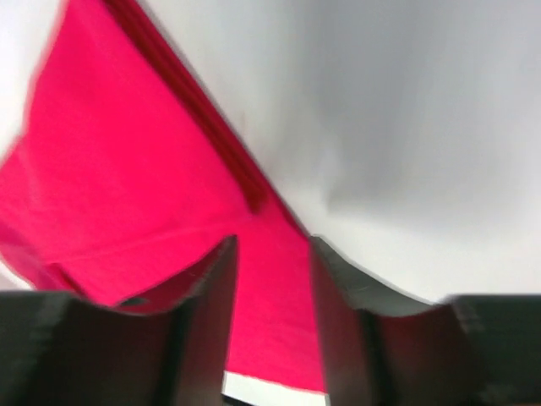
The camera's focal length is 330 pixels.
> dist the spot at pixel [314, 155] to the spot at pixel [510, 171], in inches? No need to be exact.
Just about 3 in.
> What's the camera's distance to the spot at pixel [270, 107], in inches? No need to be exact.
It's 6 in away.
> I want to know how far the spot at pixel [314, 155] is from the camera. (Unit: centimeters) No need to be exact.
Approximately 15 cm.
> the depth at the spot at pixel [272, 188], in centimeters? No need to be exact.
17 cm from the camera.
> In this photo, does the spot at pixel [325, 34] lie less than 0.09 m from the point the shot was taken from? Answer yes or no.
No
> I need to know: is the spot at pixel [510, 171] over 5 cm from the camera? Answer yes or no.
Yes
